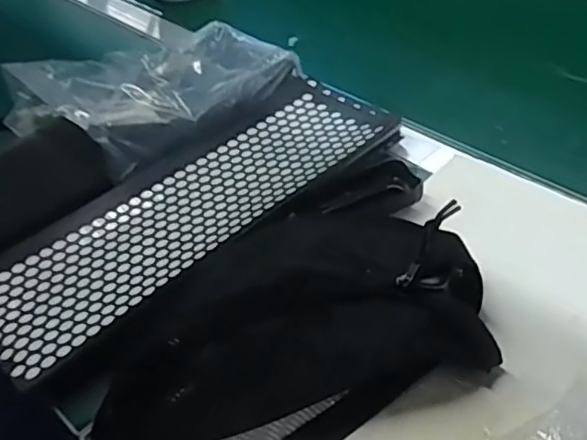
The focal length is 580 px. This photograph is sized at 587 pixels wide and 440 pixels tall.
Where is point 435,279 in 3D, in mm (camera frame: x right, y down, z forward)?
(95, 39, 379)

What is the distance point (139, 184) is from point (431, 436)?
348 millimetres

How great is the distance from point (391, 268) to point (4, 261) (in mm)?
322

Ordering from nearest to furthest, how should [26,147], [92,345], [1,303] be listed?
[92,345]
[1,303]
[26,147]

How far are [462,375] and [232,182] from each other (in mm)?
275

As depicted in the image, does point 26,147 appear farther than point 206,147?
Yes

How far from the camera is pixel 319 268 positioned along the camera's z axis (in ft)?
1.322

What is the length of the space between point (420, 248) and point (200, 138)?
27.5 centimetres

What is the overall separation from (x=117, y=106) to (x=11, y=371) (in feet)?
0.889

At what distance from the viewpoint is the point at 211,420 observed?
1.260 ft

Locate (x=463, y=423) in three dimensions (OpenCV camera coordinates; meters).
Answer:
(0.107, 0.130, 0.348)

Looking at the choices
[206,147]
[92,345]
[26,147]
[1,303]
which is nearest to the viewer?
[92,345]

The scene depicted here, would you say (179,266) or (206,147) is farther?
(206,147)

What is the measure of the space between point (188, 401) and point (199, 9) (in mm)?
711

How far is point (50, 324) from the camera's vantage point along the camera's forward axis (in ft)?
1.539

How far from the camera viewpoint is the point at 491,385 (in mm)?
361

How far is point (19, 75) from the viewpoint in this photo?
0.644 metres

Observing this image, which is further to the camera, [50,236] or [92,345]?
[50,236]

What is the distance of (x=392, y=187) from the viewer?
50.9cm

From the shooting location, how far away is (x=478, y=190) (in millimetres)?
503

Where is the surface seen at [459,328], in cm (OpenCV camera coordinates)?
(10.9, 7.1, 36.7)

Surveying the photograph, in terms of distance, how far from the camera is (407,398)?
371mm

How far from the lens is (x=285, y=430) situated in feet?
1.237
